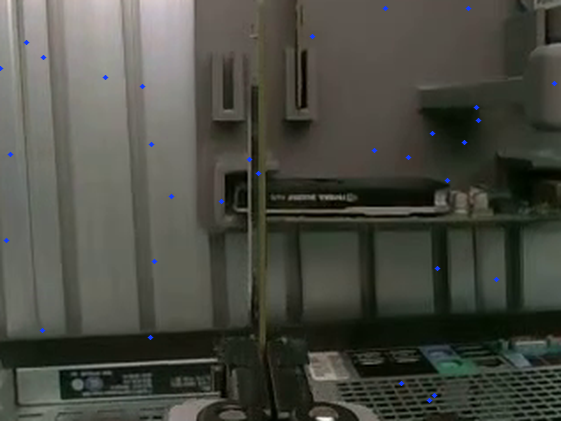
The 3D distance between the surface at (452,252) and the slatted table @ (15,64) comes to 10 inches.
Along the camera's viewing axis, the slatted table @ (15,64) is 14 inches out.
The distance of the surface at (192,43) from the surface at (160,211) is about 4 inches.
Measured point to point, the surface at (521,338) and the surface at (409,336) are 2 inches apart.
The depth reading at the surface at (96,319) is 15 inches.
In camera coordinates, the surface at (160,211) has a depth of 14 inches.
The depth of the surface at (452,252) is 15 inches.
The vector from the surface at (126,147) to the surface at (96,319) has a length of 4 inches.
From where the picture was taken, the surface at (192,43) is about 14 inches away.
